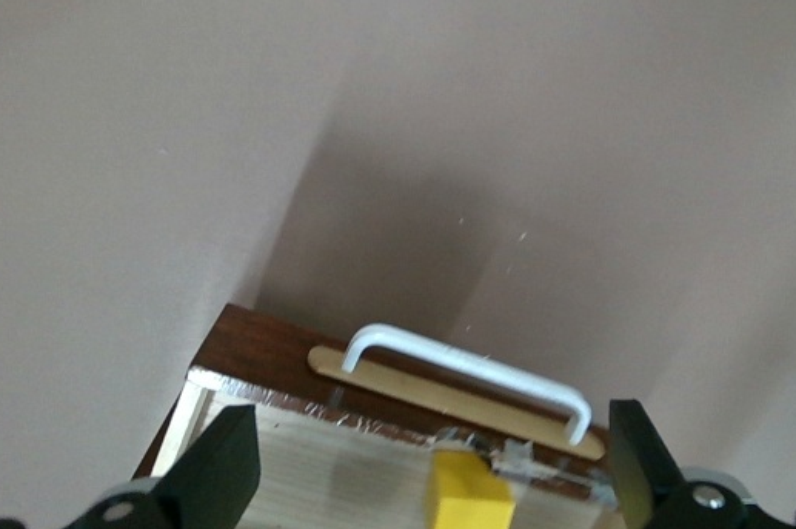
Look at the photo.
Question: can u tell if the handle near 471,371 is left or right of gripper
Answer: The handle near 471,371 lies to the gripper's right.

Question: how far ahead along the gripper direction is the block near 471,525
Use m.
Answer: Projected onto the approach axis, the distance from the fingertips to the block near 471,525 comes to 0.195 m.

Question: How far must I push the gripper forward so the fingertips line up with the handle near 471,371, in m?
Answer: The gripper's remaining advance to be level with the handle near 471,371 is 0.196 m.

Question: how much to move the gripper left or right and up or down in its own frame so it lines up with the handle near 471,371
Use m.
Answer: To center the handle near 471,371 on the tool axis, the gripper moves 0.011 m to the right and 0.072 m down.

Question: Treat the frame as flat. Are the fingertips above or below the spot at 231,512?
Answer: In the frame, the fingertips are above the spot at 231,512.

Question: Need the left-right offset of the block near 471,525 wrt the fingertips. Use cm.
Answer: Lining my fingers up with the block near 471,525 takes a sideways move of 1.1 cm to the right.

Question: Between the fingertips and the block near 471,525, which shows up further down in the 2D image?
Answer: In the 2D image, the block near 471,525 appears further down.

